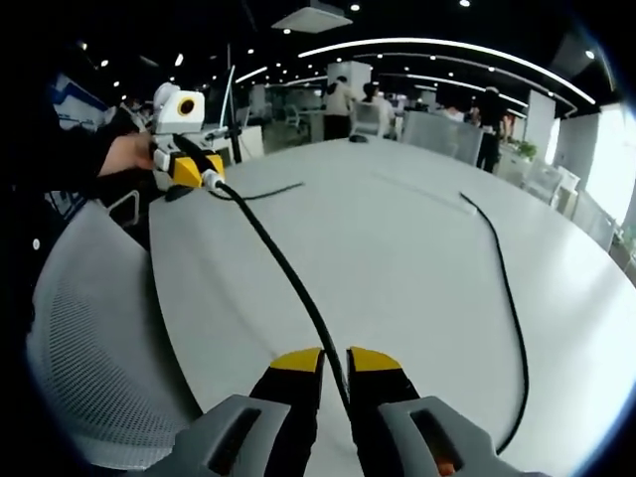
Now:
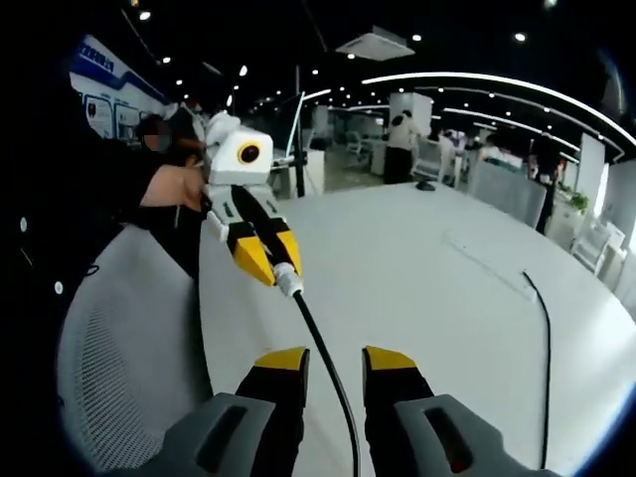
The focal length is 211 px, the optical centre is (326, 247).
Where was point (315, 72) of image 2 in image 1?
[250, 51]
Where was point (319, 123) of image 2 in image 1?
[256, 102]
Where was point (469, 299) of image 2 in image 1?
[405, 217]
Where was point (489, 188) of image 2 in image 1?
[425, 135]
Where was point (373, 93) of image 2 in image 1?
[310, 66]
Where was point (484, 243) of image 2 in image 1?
[420, 177]
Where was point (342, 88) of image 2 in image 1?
[278, 65]
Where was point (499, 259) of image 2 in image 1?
[436, 188]
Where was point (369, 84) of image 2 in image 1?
[305, 57]
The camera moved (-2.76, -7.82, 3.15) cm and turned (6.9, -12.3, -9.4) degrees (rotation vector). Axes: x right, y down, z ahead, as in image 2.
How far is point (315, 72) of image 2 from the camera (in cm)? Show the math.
Same point in image 1: (250, 51)
Lens distortion: too large to triangulate
Depth ≈ 384.1 cm
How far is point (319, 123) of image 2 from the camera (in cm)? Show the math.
Same point in image 1: (256, 102)
Lens distortion: too large to triangulate
Depth ≈ 474.0 cm
